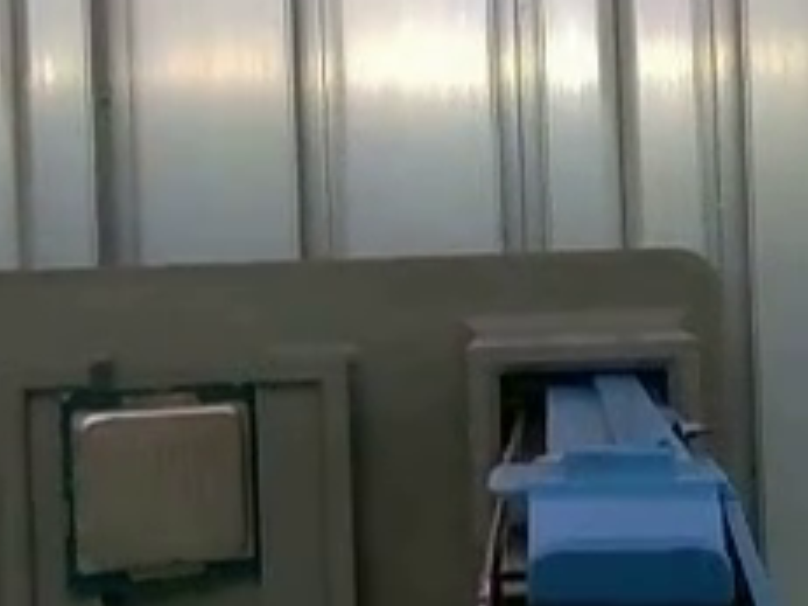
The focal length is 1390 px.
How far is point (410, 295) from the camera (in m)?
0.265
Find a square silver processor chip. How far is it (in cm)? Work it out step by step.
Pixel: (159, 467)
Endpoints: (75, 491), (250, 485)
Span in pixels = sqrt((250 - 75)^2 + (491 - 485)^2) = 175 px
Actual span: about 3.1 cm
Depth = focal length * actual span / span in pixels = 1390 * 3.1 / 175 = 24.6 cm
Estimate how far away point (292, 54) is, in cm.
27.4
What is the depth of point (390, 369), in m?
0.264
